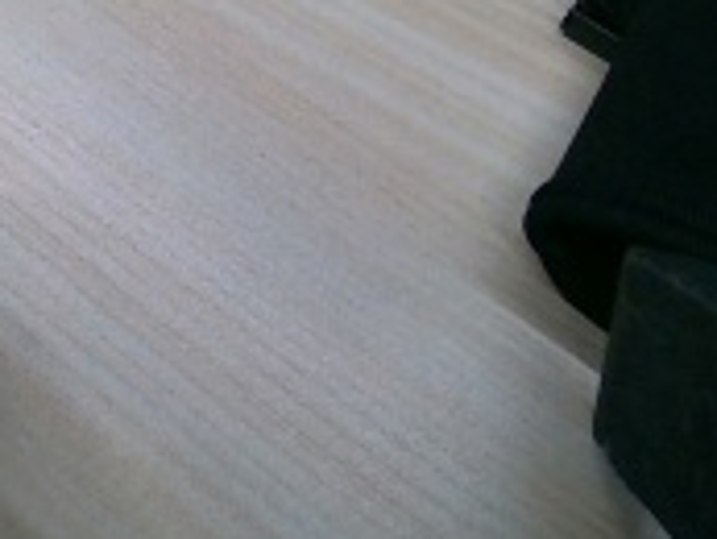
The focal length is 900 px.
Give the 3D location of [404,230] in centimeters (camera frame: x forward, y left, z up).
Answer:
(12.1, -0.5, 0.5)

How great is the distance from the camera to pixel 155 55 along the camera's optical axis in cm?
12.6

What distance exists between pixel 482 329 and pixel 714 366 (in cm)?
3.8

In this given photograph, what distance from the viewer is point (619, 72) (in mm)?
128

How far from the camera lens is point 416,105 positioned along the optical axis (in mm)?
130

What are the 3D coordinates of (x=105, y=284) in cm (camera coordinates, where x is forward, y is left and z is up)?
(11.0, 3.2, -0.2)

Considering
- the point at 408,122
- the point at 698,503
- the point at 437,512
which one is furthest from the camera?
the point at 408,122

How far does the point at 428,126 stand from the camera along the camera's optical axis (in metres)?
0.13

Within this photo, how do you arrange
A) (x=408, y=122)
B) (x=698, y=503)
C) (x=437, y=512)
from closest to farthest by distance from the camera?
(x=698, y=503) < (x=437, y=512) < (x=408, y=122)

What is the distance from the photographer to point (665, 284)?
0.287 feet

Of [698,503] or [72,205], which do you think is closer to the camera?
[698,503]

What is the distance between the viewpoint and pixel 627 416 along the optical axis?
95 millimetres

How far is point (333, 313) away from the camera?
11.4cm

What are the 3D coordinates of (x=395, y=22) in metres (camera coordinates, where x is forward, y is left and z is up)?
(0.136, -0.005, 0.037)

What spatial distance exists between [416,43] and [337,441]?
6.1 cm

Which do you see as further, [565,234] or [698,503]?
[565,234]

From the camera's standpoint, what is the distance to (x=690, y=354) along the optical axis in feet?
0.28

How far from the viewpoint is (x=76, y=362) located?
4.13 inches

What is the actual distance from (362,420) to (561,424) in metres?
0.02

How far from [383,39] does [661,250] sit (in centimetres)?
5.2

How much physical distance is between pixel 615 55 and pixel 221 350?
0.225 feet

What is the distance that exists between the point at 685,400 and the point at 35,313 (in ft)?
0.23

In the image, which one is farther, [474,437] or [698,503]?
[474,437]
